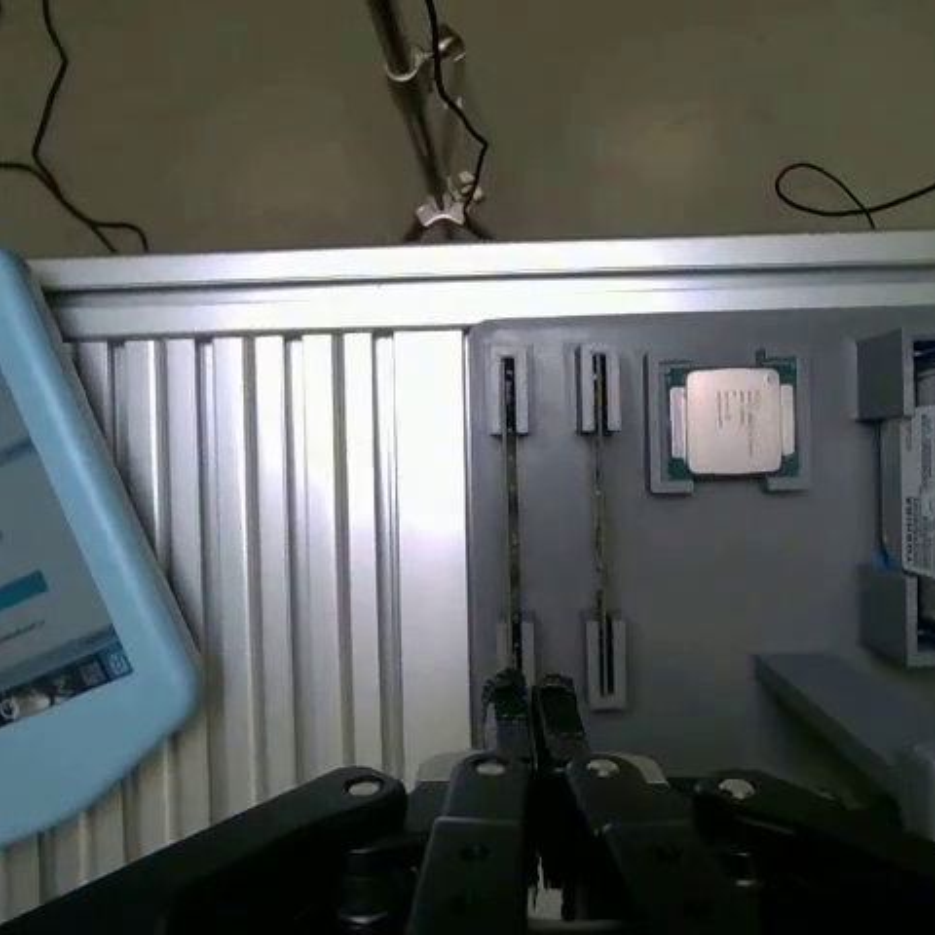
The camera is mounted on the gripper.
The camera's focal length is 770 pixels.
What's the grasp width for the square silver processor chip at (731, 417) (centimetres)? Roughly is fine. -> Approx. 5 centimetres
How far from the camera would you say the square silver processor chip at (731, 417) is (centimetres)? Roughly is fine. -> Approx. 30 centimetres
